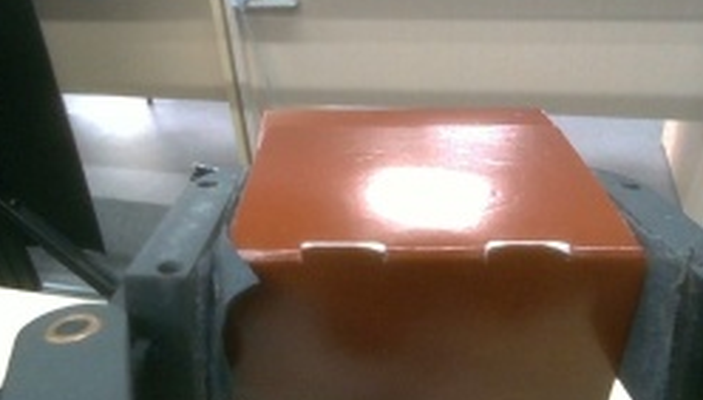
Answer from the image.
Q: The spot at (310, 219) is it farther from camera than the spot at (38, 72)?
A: No
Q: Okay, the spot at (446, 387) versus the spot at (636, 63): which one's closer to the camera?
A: The spot at (446, 387)
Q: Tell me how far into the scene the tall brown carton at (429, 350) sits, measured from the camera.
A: 79 mm
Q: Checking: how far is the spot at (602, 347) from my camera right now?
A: 83 mm
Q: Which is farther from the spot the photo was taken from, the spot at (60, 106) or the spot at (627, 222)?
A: The spot at (60, 106)
